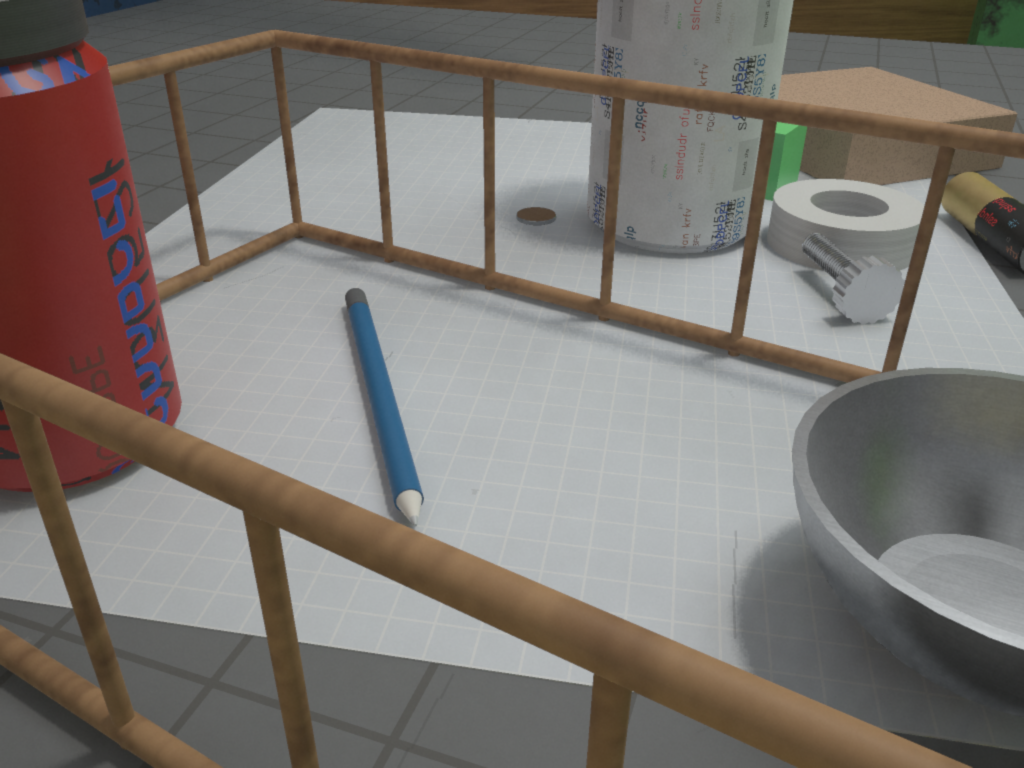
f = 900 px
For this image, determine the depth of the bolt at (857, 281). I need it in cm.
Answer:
About 31.9 cm
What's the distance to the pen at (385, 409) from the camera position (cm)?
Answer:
About 26.5 cm
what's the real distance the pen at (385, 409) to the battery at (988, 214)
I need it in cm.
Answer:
About 27.8 cm
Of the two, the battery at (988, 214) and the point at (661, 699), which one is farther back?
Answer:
The battery at (988, 214)
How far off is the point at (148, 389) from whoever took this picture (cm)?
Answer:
About 24.6 cm
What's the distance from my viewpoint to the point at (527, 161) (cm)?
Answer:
About 48.9 cm
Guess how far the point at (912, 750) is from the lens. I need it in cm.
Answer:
About 7.8 cm
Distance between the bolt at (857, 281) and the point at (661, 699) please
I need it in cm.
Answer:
About 26.5 cm
